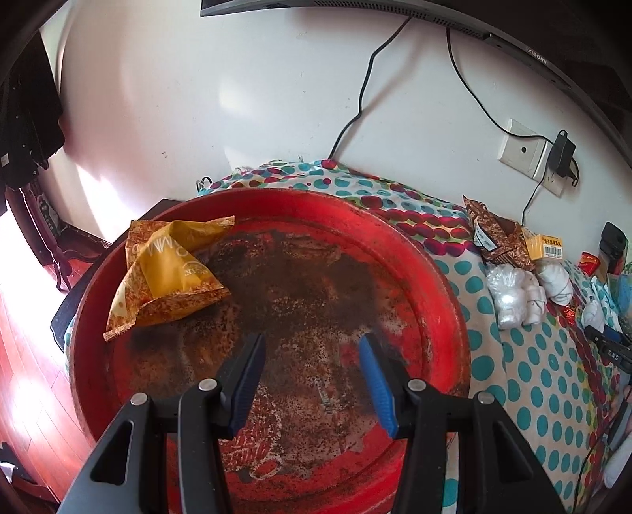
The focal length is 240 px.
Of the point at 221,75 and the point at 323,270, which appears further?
the point at 221,75

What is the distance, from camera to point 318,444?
131 millimetres

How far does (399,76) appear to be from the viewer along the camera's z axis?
0.270 metres

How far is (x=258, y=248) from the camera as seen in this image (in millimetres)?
255

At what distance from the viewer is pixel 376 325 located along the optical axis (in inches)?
7.85

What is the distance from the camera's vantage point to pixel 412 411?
6.5cm

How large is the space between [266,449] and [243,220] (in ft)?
0.805

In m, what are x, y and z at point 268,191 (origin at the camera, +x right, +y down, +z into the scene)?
(-0.052, -0.097, 0.275)

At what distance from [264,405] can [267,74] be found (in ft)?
1.582

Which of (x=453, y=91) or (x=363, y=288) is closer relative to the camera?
(x=363, y=288)

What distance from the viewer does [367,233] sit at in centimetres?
26.1

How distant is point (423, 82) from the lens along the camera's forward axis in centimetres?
26.3

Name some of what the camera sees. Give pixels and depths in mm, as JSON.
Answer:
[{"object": "brown packet", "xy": [494, 237], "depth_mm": 235}, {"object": "yellow snack packet", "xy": [166, 273], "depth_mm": 151}, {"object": "big worn red tray", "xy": [442, 285], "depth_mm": 190}]

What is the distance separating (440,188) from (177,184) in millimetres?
633

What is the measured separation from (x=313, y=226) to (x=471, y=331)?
0.700 feet

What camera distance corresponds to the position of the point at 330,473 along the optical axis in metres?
0.116

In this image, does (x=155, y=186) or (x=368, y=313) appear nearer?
(x=368, y=313)

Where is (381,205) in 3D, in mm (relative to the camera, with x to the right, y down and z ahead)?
(104, -101, 342)
